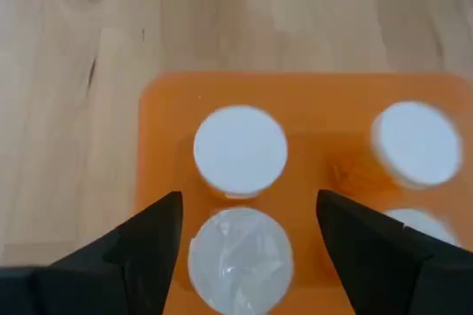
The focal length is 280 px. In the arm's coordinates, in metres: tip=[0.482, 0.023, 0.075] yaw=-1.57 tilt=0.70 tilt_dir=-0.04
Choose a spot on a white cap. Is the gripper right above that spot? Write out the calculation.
White cap: at (241, 253)
Going straight down, the gripper lands at: (252, 210)
Gap right in the picture: about -0.005 m
Gap up in the picture: about -0.018 m
Picture right, in the arm's axes = (cos(yaw), sin(yaw)) = (cos(-1.57), sin(-1.57)) = (0.001, -1.000)
Picture up, in the arm's axes = (-sin(yaw), cos(yaw)) = (1.000, 0.001)
Move = gap right * picture right + gap up * picture up = -0.005 * (0.001, -1.000) + (-0.018) * (1.000, 0.001) = (-0.018, 0.005) m
Goal = tip + move = (0.482, 0.023) + (-0.018, 0.005) = (0.464, 0.028) m
Distance to move = sqrt((-0.018)^2 + 0.005^2) = 0.019 m
Lined up (within 0.02 m)? 0.019 < 0.02, so yes
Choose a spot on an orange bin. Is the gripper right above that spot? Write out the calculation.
Orange bin: at (325, 105)
Going straight down, the gripper lands at: (252, 210)
Gap right in the picture: about 0.065 m
Gap up in the picture: about 0.091 m
Picture right, in the arm's axes = (cos(yaw), sin(yaw)) = (cos(-1.57), sin(-1.57)) = (0.001, -1.000)
Picture up, in the arm's axes = (-sin(yaw), cos(yaw)) = (1.000, 0.001)
Move = gap right * picture right + gap up * picture up = 0.065 * (0.001, -1.000) + 0.091 * (1.000, 0.001) = (0.091, -0.065) m
Goal = tip + move = (0.482, 0.023) + (0.091, -0.065) = (0.573, -0.042) m
Distance to move = sqrt(0.091^2 + (-0.065)^2) = 0.112 m
Lined up (within 0.02 m)? 0.112 >= 0.02, so no
